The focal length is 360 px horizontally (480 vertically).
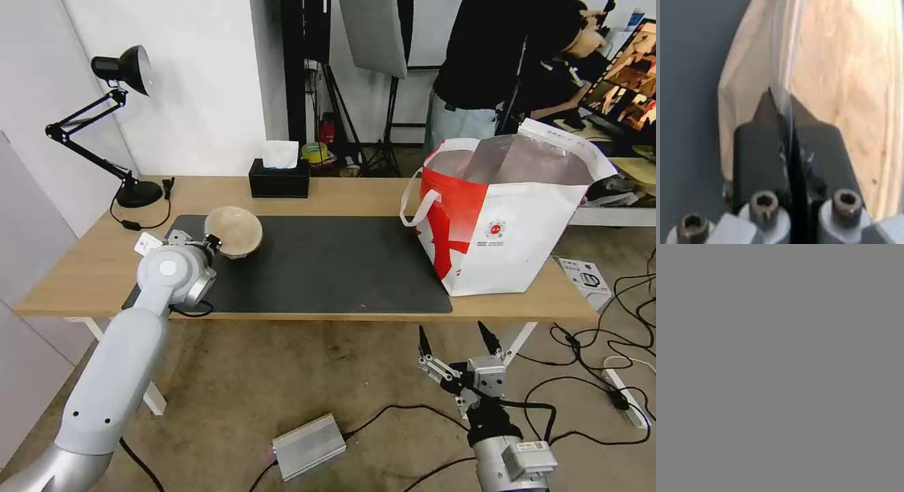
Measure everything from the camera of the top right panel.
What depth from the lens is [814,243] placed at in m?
0.105

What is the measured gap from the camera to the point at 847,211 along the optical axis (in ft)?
0.316

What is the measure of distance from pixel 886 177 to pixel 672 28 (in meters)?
0.137

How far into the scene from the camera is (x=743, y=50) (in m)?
0.177

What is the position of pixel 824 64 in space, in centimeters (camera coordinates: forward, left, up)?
(20.1, -2.3, 2.4)

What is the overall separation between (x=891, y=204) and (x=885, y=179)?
0.011m

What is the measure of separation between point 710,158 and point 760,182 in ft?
0.354

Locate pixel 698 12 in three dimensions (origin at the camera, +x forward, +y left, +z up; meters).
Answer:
(0.219, 0.053, 0.052)

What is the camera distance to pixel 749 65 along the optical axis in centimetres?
17.3

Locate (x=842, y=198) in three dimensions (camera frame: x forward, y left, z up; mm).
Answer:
(101, -17, -16)

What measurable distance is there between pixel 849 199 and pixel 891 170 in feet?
0.355

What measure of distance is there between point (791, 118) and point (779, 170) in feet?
0.098

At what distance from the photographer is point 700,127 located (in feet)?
0.674

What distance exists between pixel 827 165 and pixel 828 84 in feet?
0.306

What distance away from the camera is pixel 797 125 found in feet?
0.427

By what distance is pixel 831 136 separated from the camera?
0.413 feet

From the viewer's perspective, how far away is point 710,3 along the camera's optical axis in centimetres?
22.9

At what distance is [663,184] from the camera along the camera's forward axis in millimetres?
181
